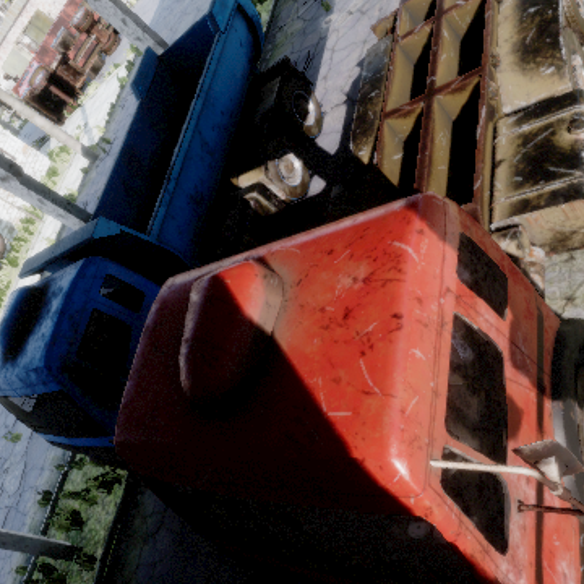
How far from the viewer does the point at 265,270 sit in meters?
3.49

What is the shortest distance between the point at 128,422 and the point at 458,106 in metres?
5.50

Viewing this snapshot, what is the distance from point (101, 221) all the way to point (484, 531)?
5.81 metres

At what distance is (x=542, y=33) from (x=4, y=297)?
939 inches

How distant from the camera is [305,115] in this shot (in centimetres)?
1101

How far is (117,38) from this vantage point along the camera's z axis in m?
31.7

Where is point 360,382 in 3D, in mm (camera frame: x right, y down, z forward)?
(344, 475, 2753)

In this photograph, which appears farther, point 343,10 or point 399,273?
point 343,10

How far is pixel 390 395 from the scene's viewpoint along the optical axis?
2.62m

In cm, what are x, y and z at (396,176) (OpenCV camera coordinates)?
(134, -153, 720)

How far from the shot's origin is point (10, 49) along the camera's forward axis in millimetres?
47558

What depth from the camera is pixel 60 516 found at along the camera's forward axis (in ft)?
34.8

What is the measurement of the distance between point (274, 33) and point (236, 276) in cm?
1418

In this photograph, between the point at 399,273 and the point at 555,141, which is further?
the point at 555,141

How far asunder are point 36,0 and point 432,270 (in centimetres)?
5163

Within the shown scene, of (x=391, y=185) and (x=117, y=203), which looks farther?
(x=117, y=203)

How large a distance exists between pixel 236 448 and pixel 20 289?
5.40 meters

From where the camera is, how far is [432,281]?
296 cm

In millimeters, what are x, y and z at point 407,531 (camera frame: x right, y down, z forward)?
(738, 1567, 3436)

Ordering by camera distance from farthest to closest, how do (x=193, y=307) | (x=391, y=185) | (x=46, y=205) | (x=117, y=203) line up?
(x=46, y=205) → (x=117, y=203) → (x=391, y=185) → (x=193, y=307)

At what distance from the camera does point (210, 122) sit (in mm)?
9005

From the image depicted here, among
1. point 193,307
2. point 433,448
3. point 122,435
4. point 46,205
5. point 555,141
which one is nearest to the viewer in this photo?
point 433,448

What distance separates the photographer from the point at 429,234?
10.0 feet
